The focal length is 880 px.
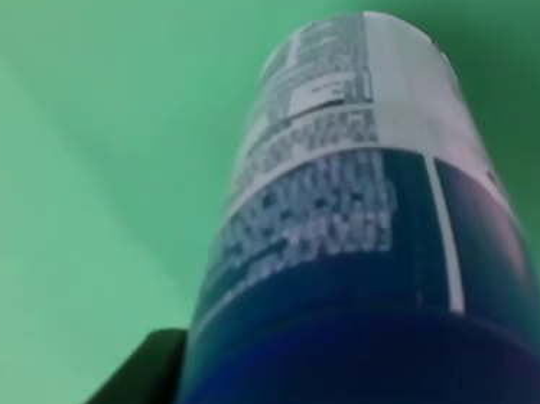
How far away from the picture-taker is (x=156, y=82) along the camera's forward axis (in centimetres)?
32.4

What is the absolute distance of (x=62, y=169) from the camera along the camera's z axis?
321mm

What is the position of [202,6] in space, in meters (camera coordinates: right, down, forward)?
(-0.025, -0.072, 0.322)

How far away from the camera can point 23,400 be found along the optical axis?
1.096ft

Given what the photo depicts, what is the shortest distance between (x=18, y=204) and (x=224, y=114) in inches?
3.17

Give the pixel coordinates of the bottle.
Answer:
(360, 199)

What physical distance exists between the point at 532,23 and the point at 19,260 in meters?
0.22

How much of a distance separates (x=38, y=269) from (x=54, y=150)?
0.04 metres

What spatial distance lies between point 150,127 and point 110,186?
2.6 centimetres

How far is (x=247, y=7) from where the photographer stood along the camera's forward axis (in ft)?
1.07

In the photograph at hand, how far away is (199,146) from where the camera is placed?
0.33m

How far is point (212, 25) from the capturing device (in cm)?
32.5

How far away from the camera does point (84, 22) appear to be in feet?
1.03

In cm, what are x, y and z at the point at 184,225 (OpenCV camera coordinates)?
(-3.3, 0.9, 33.7)

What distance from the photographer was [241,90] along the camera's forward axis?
33.2 cm
